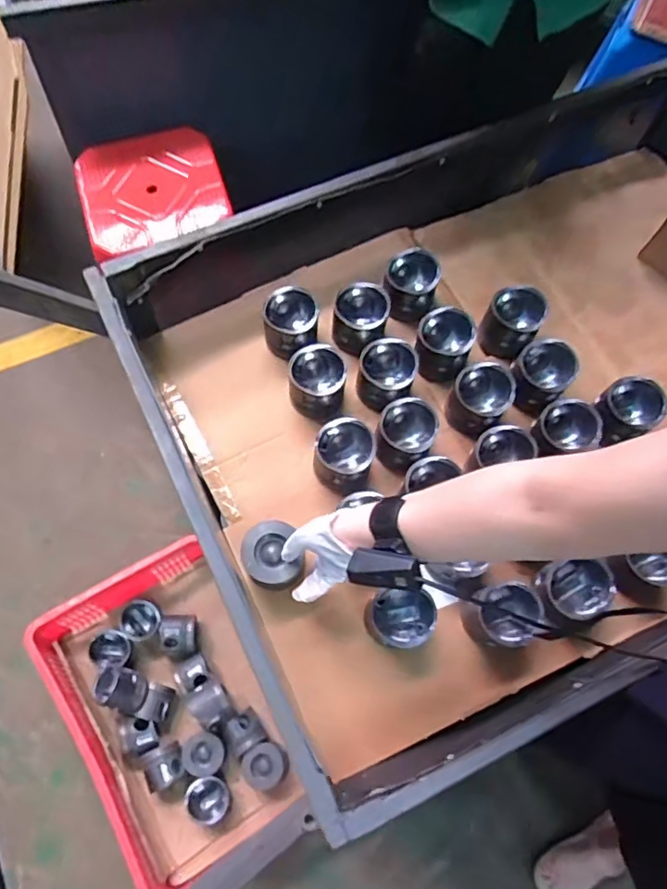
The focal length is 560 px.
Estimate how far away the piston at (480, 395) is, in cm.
85.1
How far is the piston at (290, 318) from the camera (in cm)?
89.6
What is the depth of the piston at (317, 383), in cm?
87.0
